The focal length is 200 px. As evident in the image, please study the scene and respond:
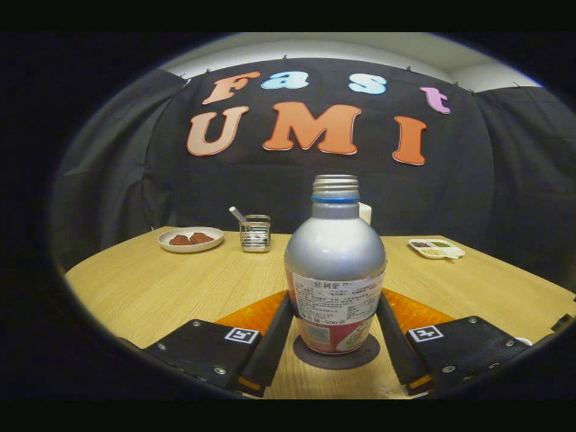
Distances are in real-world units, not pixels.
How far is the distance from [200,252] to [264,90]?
2.643ft

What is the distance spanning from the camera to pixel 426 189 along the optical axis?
693 mm

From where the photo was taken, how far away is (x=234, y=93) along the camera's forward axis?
0.74 metres

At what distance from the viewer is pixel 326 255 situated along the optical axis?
0.10m

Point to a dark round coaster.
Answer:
(336, 354)

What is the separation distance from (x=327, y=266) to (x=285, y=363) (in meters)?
0.15

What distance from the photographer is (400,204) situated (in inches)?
28.63

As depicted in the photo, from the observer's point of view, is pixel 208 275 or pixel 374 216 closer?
pixel 208 275

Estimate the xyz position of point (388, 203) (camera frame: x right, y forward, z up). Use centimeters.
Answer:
(41.1, 73.4, 6.3)

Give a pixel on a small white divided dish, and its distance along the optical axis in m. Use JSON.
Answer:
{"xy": [436, 248], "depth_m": 0.474}

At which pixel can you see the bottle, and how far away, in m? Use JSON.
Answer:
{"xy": [335, 263], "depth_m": 0.093}

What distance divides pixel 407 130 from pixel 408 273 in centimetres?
70.3

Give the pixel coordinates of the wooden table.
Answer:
(138, 288)

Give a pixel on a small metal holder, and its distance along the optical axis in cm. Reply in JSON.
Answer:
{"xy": [254, 233], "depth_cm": 50.8}

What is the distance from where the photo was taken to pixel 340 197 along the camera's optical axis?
0.10 metres

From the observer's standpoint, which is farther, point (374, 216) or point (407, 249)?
point (374, 216)

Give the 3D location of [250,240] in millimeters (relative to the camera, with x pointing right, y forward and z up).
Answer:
(-100, 504, -71)

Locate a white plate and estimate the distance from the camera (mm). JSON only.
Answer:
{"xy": [190, 239], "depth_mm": 553}

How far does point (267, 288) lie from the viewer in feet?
1.08

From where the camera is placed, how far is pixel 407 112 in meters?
0.65

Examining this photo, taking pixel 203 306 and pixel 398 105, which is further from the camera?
pixel 398 105

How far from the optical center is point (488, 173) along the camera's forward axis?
1.905ft

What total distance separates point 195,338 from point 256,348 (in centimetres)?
3.1
